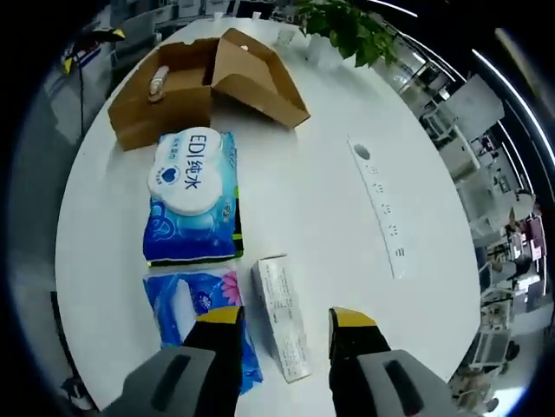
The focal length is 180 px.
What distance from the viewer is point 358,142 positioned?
34.7 cm

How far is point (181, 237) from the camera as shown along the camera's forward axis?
139 millimetres

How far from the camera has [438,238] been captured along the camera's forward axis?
0.350 meters

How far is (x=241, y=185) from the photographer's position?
23.2 cm

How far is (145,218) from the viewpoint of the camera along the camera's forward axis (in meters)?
0.177

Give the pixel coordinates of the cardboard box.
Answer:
(208,82)

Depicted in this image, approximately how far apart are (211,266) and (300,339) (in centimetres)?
12.1

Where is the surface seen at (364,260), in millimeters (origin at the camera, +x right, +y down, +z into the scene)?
(115, 55, 254)

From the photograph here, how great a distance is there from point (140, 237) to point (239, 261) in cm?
13.0

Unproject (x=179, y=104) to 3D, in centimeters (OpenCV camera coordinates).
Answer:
(-13.9, -15.2, 16.7)

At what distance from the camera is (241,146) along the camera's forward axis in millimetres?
252

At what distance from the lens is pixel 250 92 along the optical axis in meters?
0.184

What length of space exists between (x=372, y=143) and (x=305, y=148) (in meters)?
0.193

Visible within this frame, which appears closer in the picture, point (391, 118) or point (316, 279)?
point (316, 279)

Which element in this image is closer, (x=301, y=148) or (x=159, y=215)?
(x=159, y=215)

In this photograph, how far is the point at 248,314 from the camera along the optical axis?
0.604 ft

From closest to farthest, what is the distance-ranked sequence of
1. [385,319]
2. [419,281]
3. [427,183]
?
[385,319], [419,281], [427,183]

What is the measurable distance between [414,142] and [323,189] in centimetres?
50.3
